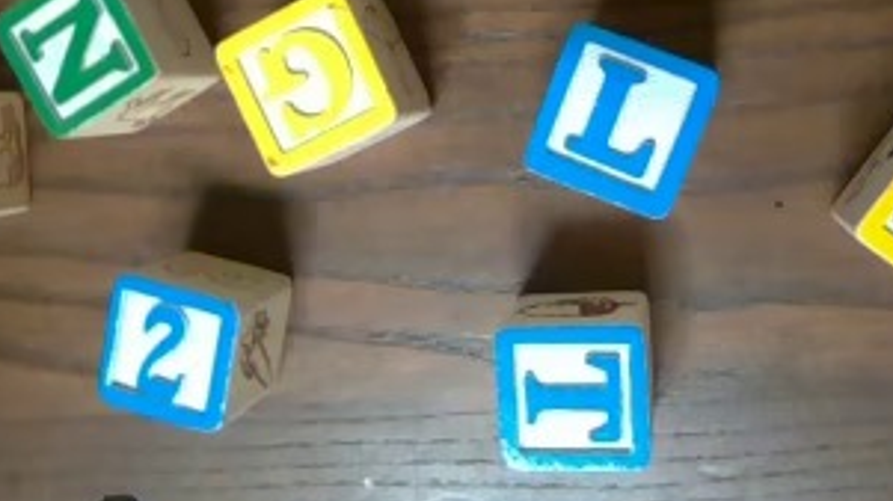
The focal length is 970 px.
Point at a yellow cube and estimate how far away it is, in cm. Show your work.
Pixel: (318, 69)
Endpoints: (244, 115), (400, 41)
Size in pixels = √((400 - 244)² + (115 - 41)²) = 173 px
Real size ≈ 3.6 cm
Depth = focal length · real size / size in pixels = 970 · 3.6 / 173 = 20.2 cm
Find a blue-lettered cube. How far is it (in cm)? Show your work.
Pixel: (630, 96)
Endpoints: (594, 197), (650, 47)
Size in pixels = √((650 - 594)² + (197 - 47)²) = 160 px
Real size ≈ 3.0 cm
Depth = focal length · real size / size in pixels = 970 · 3.0 / 160 = 18.2 cm
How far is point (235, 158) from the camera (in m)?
0.230
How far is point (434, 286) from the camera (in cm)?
22.5
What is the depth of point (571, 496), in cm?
22.6
